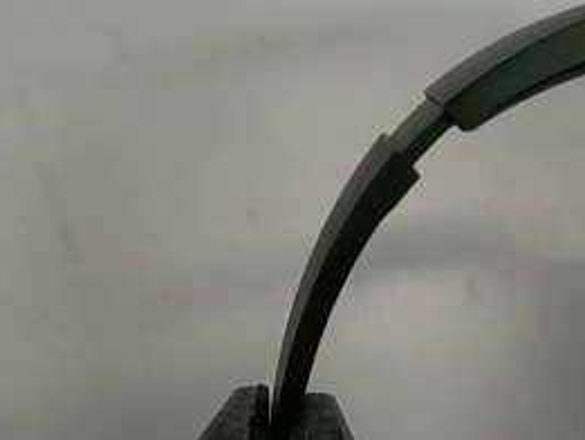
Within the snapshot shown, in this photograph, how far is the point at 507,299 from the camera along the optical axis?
10.19 inches

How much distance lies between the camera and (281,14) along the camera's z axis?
0.899 ft

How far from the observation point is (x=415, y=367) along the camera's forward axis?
0.841ft

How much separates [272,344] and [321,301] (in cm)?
13.7

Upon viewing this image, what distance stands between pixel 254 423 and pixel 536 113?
17.4cm

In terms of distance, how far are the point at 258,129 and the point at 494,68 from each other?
6.35 inches

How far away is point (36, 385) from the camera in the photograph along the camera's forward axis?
0.258 m

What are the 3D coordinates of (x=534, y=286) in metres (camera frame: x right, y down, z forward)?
(0.072, 0.020, 0.259)

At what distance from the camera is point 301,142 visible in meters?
0.268

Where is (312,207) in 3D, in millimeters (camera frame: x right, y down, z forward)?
(6, -3, 265)

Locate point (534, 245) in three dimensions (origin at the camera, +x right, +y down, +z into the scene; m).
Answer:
(0.072, 0.008, 0.261)

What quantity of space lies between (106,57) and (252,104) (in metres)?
0.046

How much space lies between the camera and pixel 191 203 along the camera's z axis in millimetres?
266

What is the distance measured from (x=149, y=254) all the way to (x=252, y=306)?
1.35 inches

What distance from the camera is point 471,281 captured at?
26.0 cm

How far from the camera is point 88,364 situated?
0.850 ft

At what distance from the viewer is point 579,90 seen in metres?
0.268

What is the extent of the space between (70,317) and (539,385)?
140 millimetres
